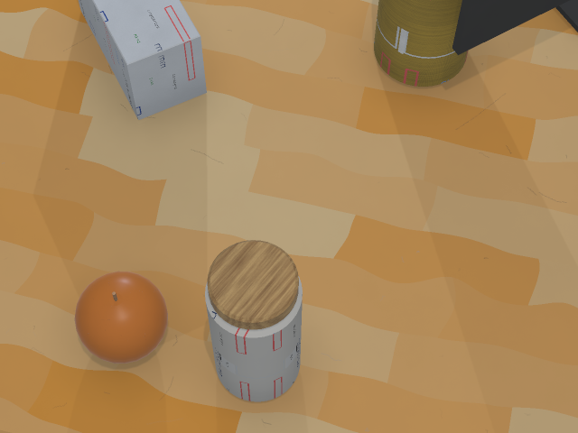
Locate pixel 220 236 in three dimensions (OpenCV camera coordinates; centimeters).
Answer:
(-5.3, 1.6, 86.6)

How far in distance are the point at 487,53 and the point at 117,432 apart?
17.59 inches

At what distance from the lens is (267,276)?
688 mm

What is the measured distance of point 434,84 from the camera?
92.8cm

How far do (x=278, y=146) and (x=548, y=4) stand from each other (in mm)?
241

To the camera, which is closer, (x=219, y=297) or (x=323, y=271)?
(x=219, y=297)

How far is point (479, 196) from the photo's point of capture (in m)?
0.884

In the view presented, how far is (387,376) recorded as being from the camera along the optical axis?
0.810 metres

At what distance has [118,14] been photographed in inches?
34.39

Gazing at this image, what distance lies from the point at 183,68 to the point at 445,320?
0.289 meters

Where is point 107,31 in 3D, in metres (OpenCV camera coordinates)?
(-0.143, -0.146, 0.871)

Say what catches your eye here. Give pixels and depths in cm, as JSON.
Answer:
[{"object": "jar", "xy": [255, 319], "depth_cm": 67.5}]

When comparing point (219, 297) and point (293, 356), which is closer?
point (219, 297)

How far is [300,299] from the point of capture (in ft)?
2.302

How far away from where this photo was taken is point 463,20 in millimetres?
812

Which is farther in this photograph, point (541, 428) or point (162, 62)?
point (162, 62)

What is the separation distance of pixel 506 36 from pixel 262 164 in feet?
0.814

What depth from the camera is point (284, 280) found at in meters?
0.687
